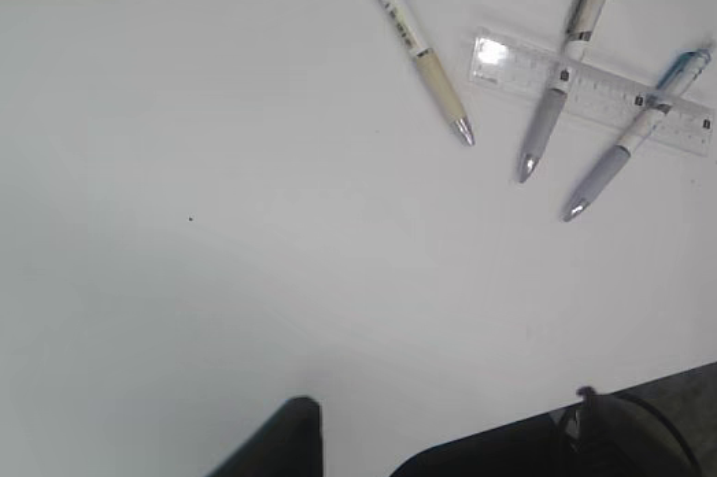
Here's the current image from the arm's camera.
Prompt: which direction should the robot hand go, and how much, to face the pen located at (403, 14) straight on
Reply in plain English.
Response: 2.3 cm left and 6.9 cm up to line up with the pen located at (403, 14).

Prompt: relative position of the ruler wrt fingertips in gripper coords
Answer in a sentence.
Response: Travel 3.3 cm right, 4.2 cm up and 29.1 cm forward.

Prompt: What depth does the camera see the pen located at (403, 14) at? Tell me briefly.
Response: Estimated at 34.8 cm.

